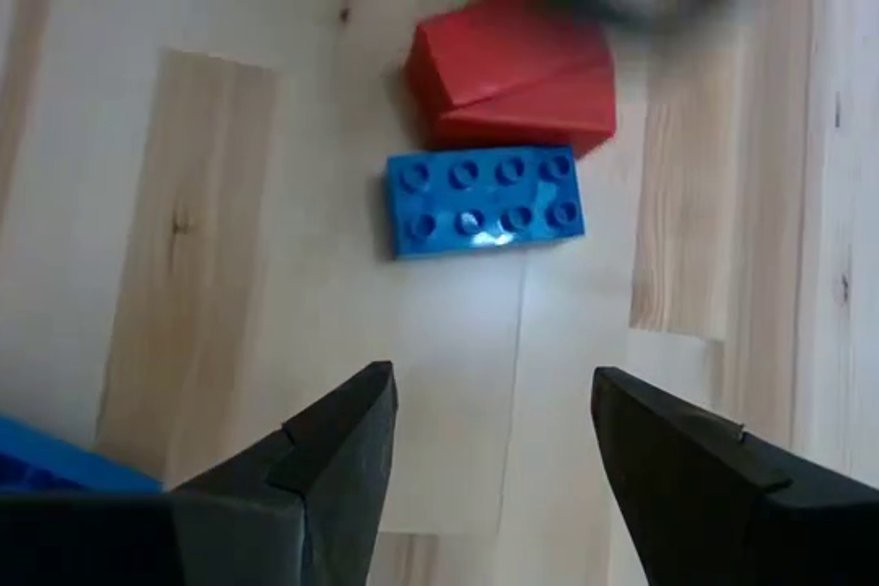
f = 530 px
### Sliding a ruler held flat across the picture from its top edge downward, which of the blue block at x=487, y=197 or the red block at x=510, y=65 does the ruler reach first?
the red block

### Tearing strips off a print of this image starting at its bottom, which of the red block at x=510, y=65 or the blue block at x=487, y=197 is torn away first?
the blue block

